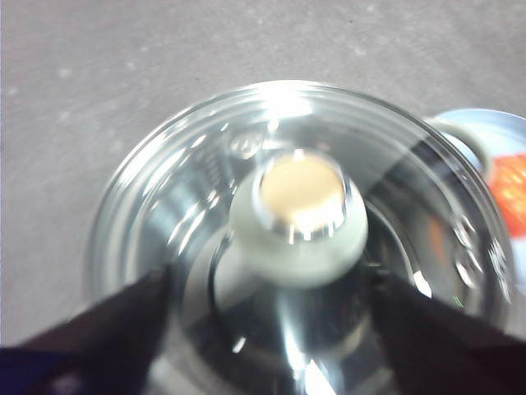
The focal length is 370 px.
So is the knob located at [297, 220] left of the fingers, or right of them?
Right, I think.
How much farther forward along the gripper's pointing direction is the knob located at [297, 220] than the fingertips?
Something like 2.6 cm.
